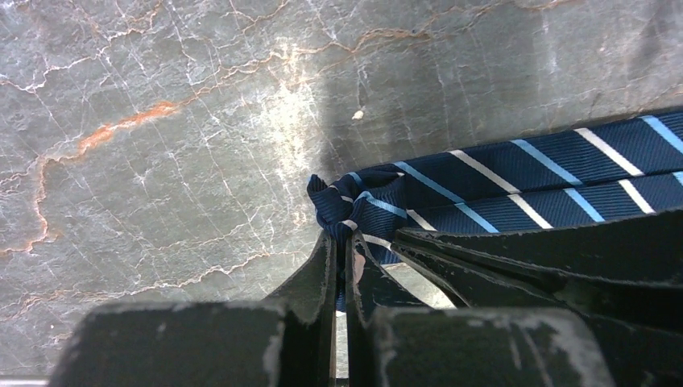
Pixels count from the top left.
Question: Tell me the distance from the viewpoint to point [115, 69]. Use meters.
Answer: Close to 0.146 meters.

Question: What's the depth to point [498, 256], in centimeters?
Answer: It's roughly 10.8 centimeters from the lens.

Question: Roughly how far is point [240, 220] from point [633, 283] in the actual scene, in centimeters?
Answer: 15.1 centimeters or so.

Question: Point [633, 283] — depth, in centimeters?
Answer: About 7.1 centimeters.

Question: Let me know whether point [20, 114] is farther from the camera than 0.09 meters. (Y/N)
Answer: Y.

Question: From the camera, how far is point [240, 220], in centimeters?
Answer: Around 17.2 centimeters.

